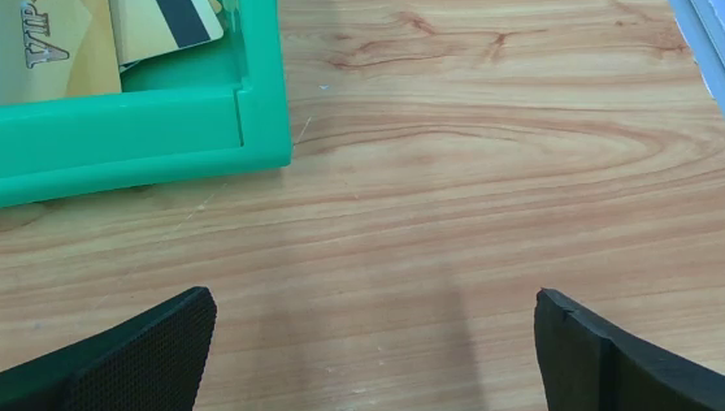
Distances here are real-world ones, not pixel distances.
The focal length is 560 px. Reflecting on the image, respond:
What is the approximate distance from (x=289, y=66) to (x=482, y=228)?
0.105 meters

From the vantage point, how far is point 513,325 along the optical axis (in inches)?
7.90

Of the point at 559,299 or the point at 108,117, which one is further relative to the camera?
the point at 108,117

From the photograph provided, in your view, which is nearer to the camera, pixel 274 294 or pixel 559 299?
pixel 559 299

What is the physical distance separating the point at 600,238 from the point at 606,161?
3.8cm

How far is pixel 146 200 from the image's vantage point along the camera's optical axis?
20.6 centimetres

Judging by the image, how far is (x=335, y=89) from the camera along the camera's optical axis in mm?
238

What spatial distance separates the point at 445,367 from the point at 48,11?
0.197 m

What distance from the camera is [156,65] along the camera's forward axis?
0.738 ft

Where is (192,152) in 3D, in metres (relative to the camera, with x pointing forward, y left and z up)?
(0.181, 0.053, 0.016)

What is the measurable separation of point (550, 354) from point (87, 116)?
0.145m

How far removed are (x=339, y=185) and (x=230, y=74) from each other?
0.062 metres

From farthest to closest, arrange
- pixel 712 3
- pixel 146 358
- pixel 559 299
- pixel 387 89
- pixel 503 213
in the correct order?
pixel 712 3, pixel 387 89, pixel 503 213, pixel 559 299, pixel 146 358

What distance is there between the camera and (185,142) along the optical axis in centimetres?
17.9

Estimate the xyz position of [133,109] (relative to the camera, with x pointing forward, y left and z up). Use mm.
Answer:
(171, 68, 28)

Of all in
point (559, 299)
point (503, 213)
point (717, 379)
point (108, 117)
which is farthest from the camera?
point (503, 213)

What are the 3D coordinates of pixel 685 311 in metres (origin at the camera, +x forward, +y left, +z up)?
(0.211, -0.128, -0.042)

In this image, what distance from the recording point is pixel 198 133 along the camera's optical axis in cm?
17.9

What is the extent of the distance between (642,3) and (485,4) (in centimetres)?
8.8

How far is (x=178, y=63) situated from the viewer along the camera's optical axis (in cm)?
22.7

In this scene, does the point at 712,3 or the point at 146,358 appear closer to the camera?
the point at 146,358

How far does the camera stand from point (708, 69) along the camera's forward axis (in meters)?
0.278

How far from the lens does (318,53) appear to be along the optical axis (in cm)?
24.5
